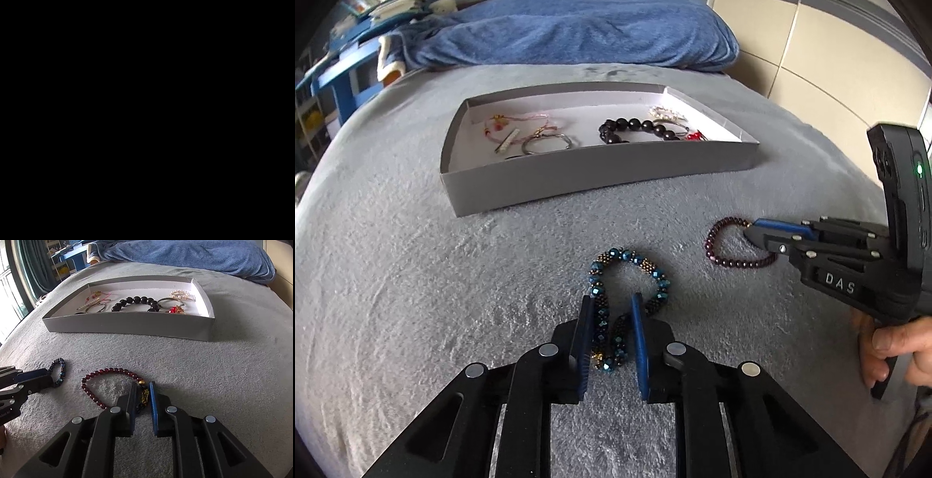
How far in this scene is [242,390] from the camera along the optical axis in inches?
4.00

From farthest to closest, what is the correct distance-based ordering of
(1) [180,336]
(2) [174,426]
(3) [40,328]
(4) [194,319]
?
(3) [40,328]
(1) [180,336]
(4) [194,319]
(2) [174,426]

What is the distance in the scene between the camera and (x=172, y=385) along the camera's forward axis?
117 millimetres

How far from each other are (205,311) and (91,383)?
181 mm

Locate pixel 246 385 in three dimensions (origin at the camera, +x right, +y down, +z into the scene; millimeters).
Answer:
(114, 30, 104)

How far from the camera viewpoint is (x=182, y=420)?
66 mm

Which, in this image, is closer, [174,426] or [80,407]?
[174,426]

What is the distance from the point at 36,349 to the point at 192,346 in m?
0.274

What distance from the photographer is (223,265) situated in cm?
46.5

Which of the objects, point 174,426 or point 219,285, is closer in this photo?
point 174,426

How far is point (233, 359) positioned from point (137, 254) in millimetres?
874

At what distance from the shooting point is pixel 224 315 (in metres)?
0.188

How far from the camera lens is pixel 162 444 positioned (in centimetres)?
8.3

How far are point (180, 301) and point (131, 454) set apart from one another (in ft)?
0.795

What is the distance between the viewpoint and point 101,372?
5.06 inches

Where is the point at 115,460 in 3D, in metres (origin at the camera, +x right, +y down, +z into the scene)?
(-0.025, 0.085, 0.075)

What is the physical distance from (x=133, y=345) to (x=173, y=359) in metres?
0.053

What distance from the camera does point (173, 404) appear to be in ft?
0.344

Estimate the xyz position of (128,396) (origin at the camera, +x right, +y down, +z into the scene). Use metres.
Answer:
(-0.014, 0.030, 0.094)

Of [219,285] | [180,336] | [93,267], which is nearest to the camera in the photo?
[180,336]

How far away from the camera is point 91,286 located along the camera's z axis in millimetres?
287

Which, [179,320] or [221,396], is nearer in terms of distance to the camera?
[221,396]

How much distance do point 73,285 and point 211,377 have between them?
0.616 m
